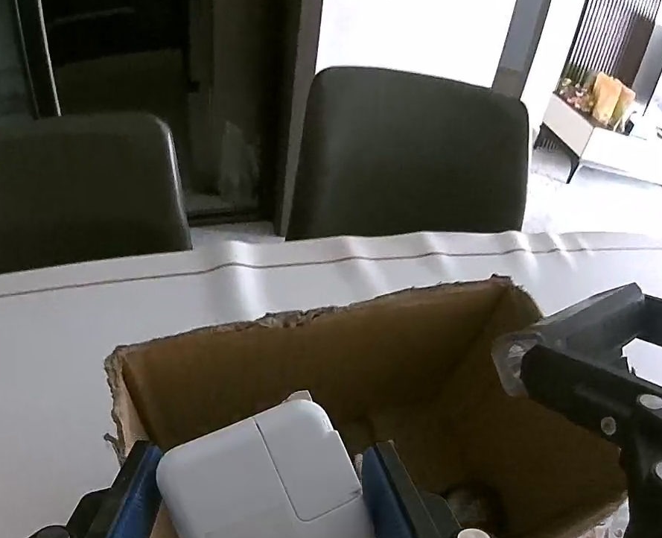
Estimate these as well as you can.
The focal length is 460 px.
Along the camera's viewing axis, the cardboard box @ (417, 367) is 30.2 cm out.
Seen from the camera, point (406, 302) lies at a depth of 24.1 cm.
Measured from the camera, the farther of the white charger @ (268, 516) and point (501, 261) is point (501, 261).
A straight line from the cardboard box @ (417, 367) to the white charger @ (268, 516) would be 23.0 cm long.
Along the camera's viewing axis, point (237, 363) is 22.2 cm out.
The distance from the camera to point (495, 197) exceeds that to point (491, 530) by 43.7 cm.
